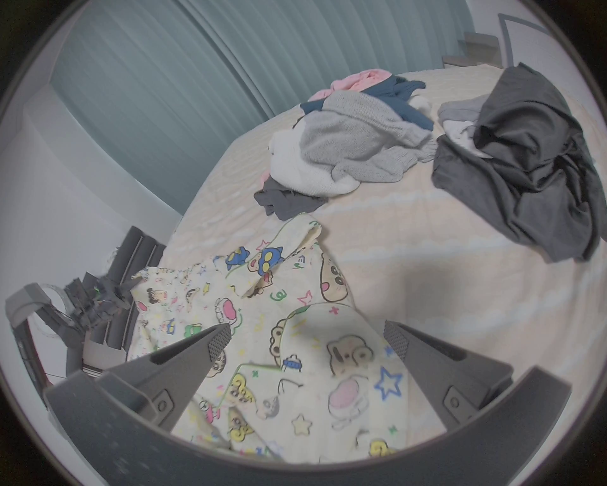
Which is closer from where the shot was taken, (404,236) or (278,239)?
(404,236)

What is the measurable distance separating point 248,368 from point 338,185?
10.25 inches

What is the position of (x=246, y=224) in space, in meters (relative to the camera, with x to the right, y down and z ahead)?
(-0.111, -0.036, 0.311)

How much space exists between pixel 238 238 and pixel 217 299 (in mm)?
118

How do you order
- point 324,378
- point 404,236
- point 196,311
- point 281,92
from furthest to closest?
point 281,92 → point 196,311 → point 404,236 → point 324,378

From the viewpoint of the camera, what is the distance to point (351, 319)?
0.144 m

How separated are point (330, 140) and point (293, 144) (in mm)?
57

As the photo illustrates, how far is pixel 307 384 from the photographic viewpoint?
0.416 feet

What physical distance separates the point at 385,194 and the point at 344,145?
9.2 centimetres

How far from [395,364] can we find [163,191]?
2.274m

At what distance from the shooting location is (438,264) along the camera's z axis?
13.2 cm

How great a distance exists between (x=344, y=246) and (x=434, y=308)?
11.7 centimetres

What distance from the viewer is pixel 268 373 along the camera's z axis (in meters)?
0.147

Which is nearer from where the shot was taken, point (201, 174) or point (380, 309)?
point (380, 309)

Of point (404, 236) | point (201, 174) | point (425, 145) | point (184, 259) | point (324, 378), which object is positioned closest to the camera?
point (324, 378)

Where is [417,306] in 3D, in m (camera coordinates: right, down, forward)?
(0.103, 0.057, 0.125)

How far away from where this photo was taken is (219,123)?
1.018 metres

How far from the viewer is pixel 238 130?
42.68 inches

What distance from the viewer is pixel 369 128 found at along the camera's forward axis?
0.197m

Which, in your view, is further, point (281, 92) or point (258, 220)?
point (281, 92)

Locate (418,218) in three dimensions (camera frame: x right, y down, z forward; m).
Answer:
(0.135, -0.029, 0.167)

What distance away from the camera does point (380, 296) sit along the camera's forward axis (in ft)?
0.476

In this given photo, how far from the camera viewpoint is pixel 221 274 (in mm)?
265
